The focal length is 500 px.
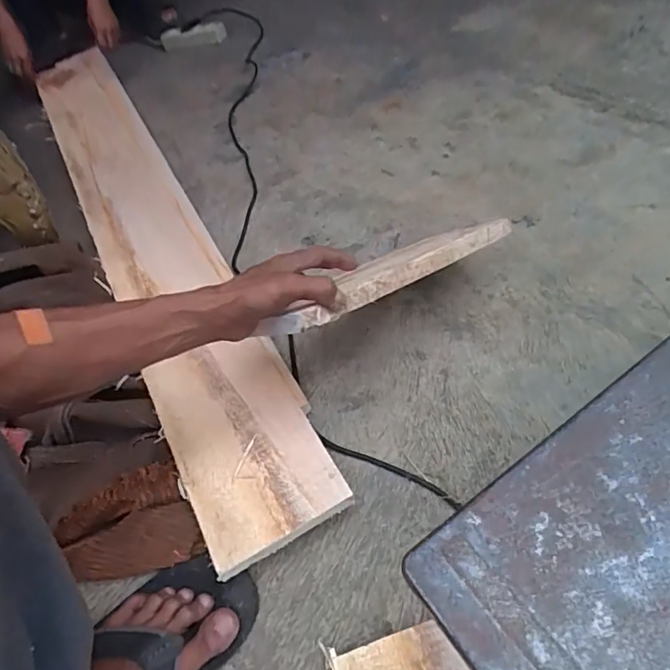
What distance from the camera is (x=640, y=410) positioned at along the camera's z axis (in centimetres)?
29.5

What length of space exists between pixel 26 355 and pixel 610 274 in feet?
2.179

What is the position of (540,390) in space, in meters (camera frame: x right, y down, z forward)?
(0.235, 0.063, 0.575)

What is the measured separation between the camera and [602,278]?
659 mm

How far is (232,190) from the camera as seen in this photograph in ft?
2.981

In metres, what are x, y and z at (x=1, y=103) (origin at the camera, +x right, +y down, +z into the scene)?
(-0.843, -0.585, 1.276)

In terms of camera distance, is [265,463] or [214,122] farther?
[214,122]

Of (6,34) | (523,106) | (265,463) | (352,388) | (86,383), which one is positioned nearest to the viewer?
(86,383)

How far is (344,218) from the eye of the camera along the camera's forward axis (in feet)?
2.754

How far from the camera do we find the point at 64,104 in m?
1.117

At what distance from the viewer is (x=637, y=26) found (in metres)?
1.117

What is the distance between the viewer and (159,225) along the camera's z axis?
2.667 feet

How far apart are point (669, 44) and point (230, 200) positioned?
0.881 metres

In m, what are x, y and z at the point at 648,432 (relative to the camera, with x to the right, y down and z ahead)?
(0.178, 0.056, 0.286)

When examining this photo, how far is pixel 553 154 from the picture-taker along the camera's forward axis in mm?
856

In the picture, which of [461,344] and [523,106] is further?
[523,106]

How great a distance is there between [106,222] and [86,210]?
6.1cm

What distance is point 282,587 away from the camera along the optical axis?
0.510 m

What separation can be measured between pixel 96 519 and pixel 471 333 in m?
0.490

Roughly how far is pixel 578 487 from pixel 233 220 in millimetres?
720

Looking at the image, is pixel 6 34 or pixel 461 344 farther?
pixel 6 34

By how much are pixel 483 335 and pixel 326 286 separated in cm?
28.4

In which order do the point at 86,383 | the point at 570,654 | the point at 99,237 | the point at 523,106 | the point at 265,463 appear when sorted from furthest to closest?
the point at 523,106 → the point at 99,237 → the point at 265,463 → the point at 86,383 → the point at 570,654
